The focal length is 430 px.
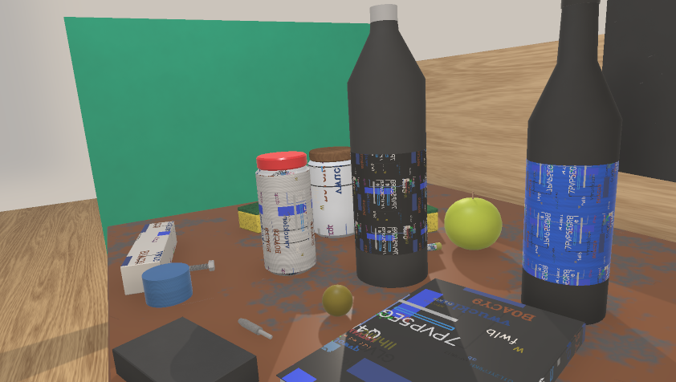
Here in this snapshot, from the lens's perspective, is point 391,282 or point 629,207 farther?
point 629,207

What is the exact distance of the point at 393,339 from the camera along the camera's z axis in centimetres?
36.8

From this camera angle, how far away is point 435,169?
1043 millimetres

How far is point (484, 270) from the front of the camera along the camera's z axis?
0.532 m

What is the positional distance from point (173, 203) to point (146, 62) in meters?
0.286

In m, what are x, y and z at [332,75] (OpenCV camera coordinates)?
(-0.012, -0.274, 1.033)

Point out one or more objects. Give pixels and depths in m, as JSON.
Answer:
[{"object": "plug", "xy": [254, 327], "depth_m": 0.418}, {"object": "jar", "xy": [286, 213], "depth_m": 0.527}, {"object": "bottle", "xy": [572, 176], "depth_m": 0.375}]

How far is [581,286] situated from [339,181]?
35.8 cm

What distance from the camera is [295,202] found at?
0.528m

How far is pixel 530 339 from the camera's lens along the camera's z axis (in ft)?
1.165

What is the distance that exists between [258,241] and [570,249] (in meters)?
0.450

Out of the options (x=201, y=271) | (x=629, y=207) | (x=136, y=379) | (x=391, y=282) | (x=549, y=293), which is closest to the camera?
(x=136, y=379)

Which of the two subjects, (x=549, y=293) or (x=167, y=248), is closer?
(x=549, y=293)

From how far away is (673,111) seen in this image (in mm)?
363

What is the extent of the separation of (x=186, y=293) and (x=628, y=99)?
19.55 inches

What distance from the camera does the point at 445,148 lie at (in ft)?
3.286

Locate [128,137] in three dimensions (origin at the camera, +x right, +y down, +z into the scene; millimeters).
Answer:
(-412, -105, 853)

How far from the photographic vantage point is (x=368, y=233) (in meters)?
0.497
